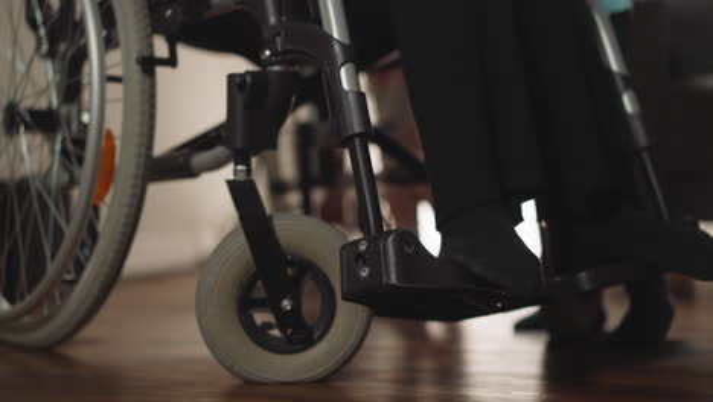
Query: What does the wheel rim at pixel (x=308, y=306) measure across, in m?
Result: 0.1
Query: need distance the black shoe at pixel (x=492, y=253) to the wheelchair front caster wheel at pixel (x=255, y=320)
Use m.
Result: 0.3
Query: How long is it, the orange reflector at pixel (x=105, y=168), in m?
Result: 0.1
Query: Which would the camera see as farther away: the black shoe at pixel (x=492, y=253) or the orange reflector at pixel (x=105, y=168)?
Result: orange reflector
Query: Work out how far the wheel rim at pixel (x=308, y=306) is from the orange reflector at pixel (x=105, y=168). Use m.
Result: 0.4
